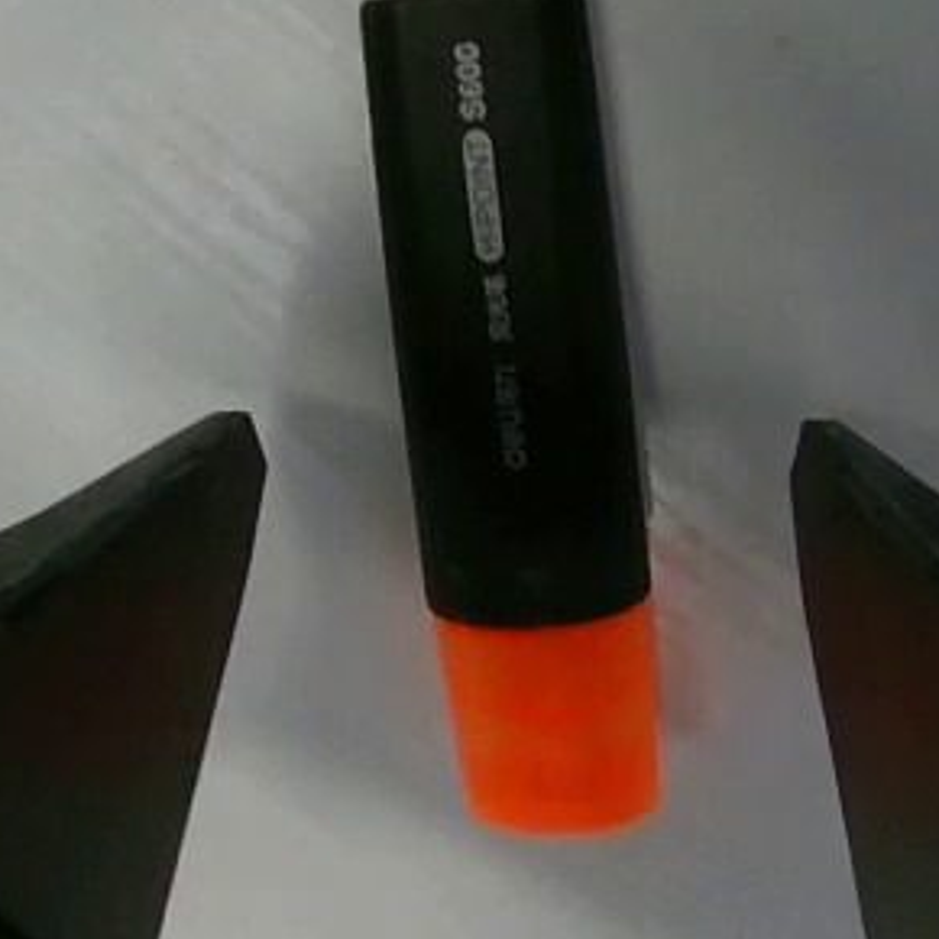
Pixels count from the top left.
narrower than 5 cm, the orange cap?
yes
